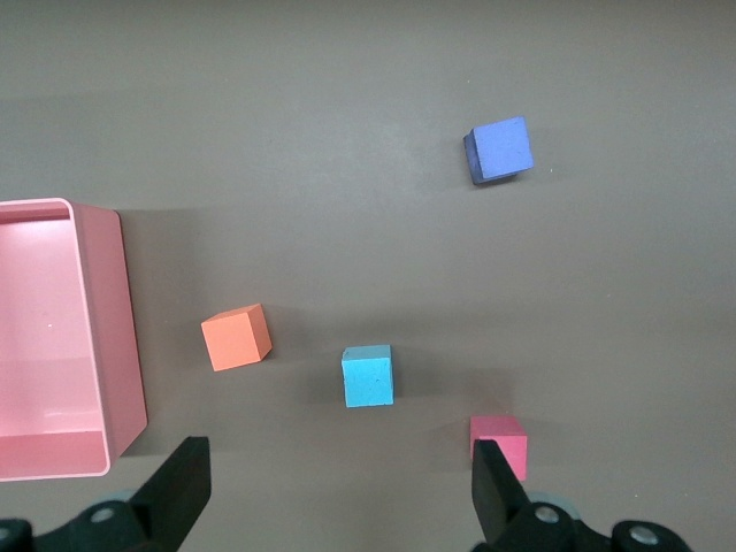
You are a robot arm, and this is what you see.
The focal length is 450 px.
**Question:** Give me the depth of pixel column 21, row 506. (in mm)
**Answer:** Roughly 634 millimeters from the viewpoint.

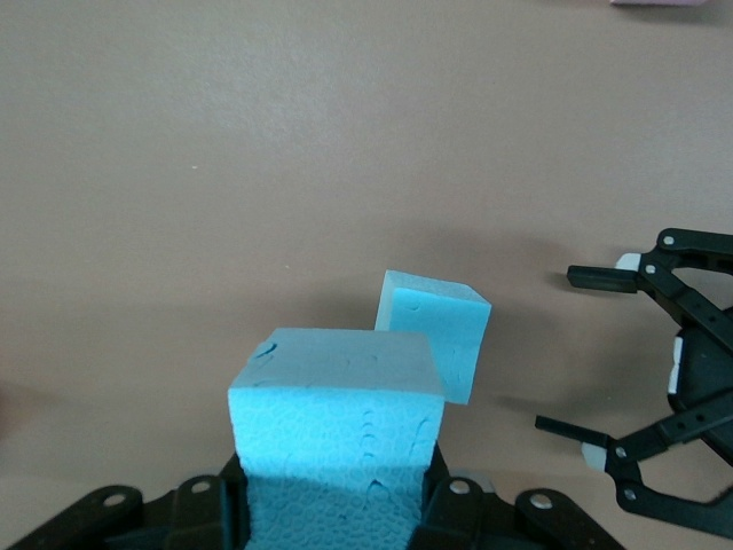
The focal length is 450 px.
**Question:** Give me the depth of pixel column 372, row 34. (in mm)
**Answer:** Roughly 273 millimeters from the viewpoint.

